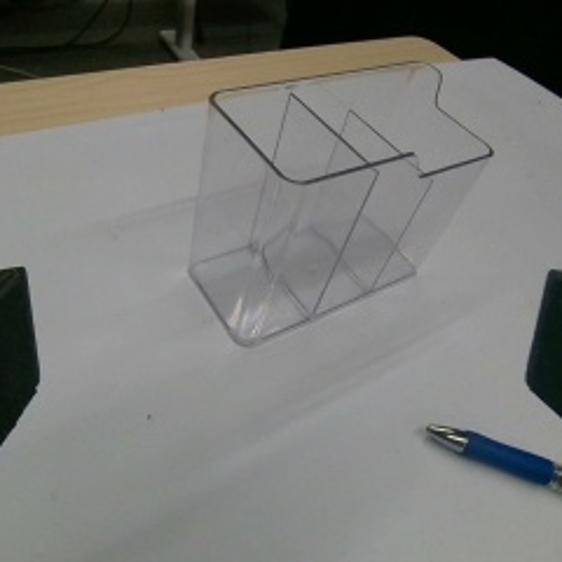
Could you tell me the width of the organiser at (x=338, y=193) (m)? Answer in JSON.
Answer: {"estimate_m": 0.142}
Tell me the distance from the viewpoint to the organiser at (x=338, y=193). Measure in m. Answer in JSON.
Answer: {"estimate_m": 0.189}
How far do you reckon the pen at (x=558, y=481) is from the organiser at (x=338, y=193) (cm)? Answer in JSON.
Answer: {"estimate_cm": 16.0}
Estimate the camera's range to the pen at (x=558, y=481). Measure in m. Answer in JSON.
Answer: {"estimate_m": 0.220}
